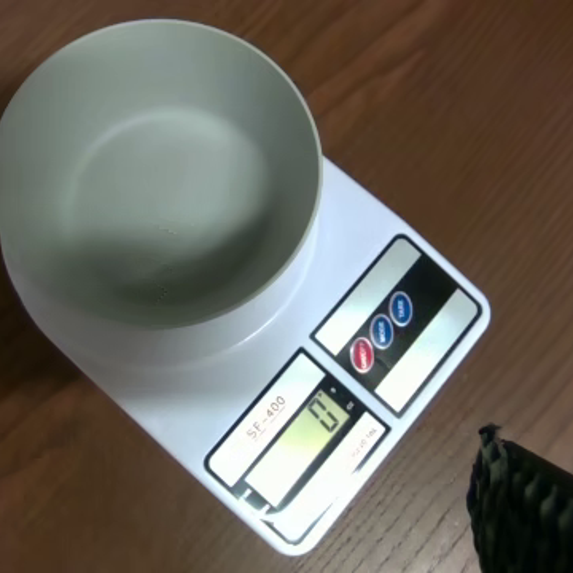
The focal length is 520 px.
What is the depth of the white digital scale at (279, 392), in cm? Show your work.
Real span ~ 15.1 cm
Edge pixels: (141, 427), (361, 188)
Span in pixels = sqrt((361 - 141)**2 + (427 - 188)**2) = 325 px
Depth = focal length * real span / span in pixels = 520 * 15.1 / 325 = 24.2 cm
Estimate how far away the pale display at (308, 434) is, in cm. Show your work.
Real span ~ 5.2 cm
Edge pixels: (259, 494), (335, 402)
Span in pixels = sqrt((335 - 259)**2 + (494 - 402)**2) = 119 px
Depth = focal length * real span / span in pixels = 520 * 5.2 / 119 = 22.7 cm
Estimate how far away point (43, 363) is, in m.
0.253
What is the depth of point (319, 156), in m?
0.185
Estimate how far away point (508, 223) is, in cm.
27.1
